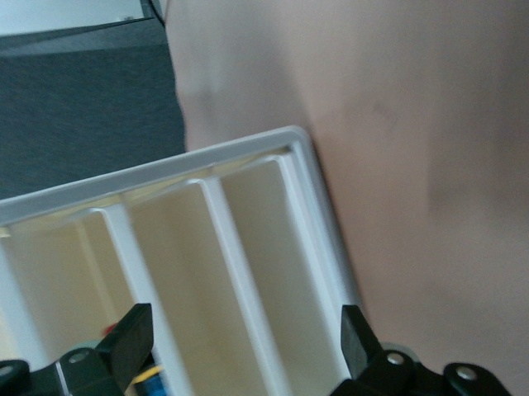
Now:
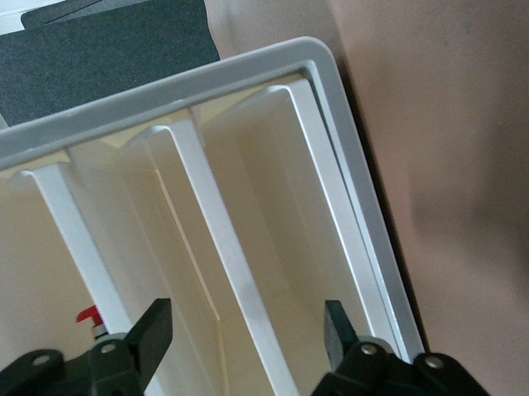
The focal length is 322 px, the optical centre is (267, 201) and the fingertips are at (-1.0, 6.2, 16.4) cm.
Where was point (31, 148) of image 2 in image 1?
[109, 192]
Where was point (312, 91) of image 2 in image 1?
[295, 162]
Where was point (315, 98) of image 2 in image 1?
[297, 167]
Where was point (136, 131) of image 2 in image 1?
[172, 182]
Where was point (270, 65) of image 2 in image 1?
[269, 143]
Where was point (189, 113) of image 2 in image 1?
[209, 171]
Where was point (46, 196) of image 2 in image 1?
[112, 227]
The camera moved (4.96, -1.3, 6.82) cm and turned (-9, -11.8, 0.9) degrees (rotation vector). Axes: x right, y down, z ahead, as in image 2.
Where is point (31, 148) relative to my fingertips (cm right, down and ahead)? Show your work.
In image 1: (109, 192)
Lens distortion: small
Corrected for the turn = (109, 192) rotated by (9, 11.8, -0.9) degrees = (183, 145)
Shift in x = 183 - 31 = 152 px
Pixels from centre = 183 - 267 = -84 px
Depth = (focal length * move right - pixels from centre * move ahead) / shift = (322 * 4.96 - (-84) * 6.82) / 152 = (1597.12 - (-572.88)) / 152 = 2170 / 152 = 14.3 cm
Right of the camera = (x - centre x) * depth / focal length = (31 - 267) * 14.3 / 322 = -10.5 cm
Down from the camera = (y - centre y) * depth / focal length = (148 - 201) * 14.3 / 322 = -2.4 cm
Offset = (right, down, depth) - fingertips = (-10.5, -2.4, 14.3) - (-1.0, 6.2, 16.4) = (-9.5, -8.6, -2.1) cm
Between the fingers? no
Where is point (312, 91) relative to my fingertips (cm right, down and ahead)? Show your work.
In image 1: (295, 162)
Lens distortion: small
Corrected for the turn = (295, 162) rotated by (9, 11.8, -0.9) degrees = (365, 105)
Shift in x = 365 - 312 = 53 px
Pixels from centre = 365 - 267 = 98 px
Depth = (focal length * move right - pixels from centre * move ahead) / shift = (322 * 4.96 - 98 * 6.82) / 53 = (1597.12 - 668.36) / 53 = 928.76 / 53 = 17.5 cm
Right of the camera = (x - centre x) * depth / focal length = (312 - 267) * 17.5 / 322 = 2.4 cm
Down from the camera = (y - centre y) * depth / focal length = (91 - 201) * 17.5 / 322 = -6.0 cm
Offset = (right, down, depth) - fingertips = (2.4, -6.0, 17.5) - (-1.0, 6.2, 16.4) = (3.4, -12.2, 1.1) cm
Between the fingers? no
